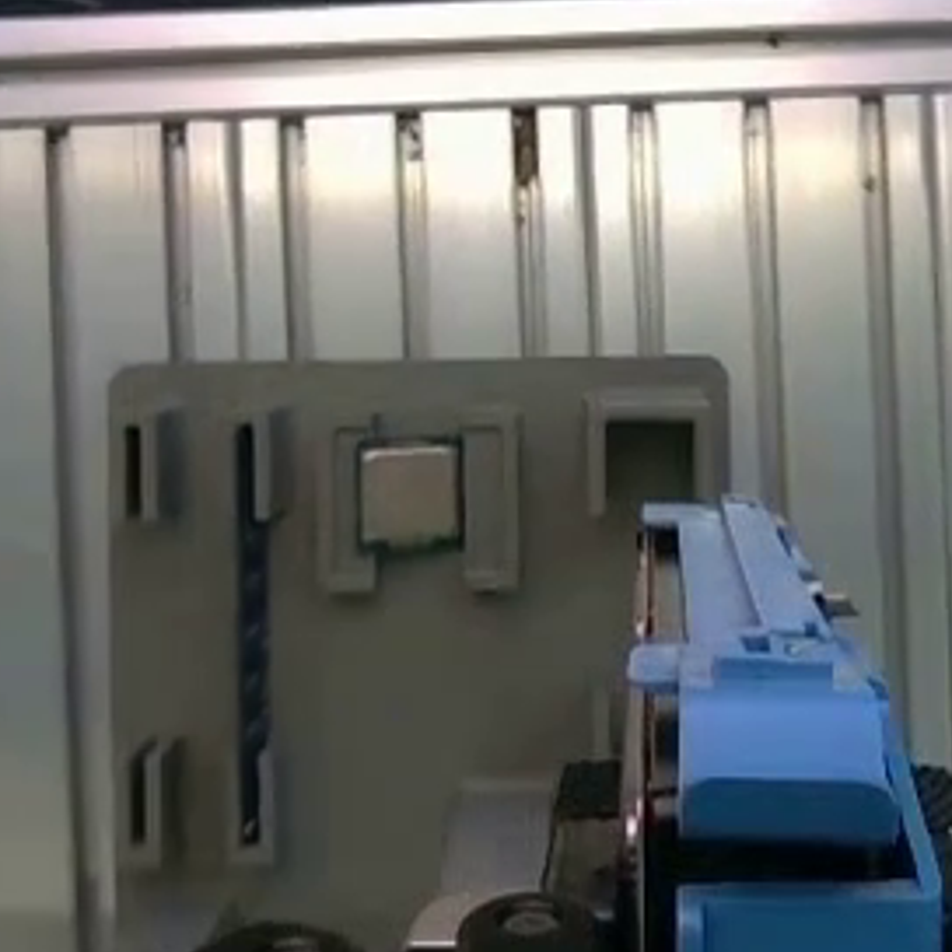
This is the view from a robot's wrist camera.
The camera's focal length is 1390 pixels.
The width across the small silver chip works out to 3.2cm.
In this image, the depth of the disk is roughly 11.6cm.
The distance from the disk seen at column 757, row 817 to the grey fixture plate seen at column 418, row 624 is 36.7cm.
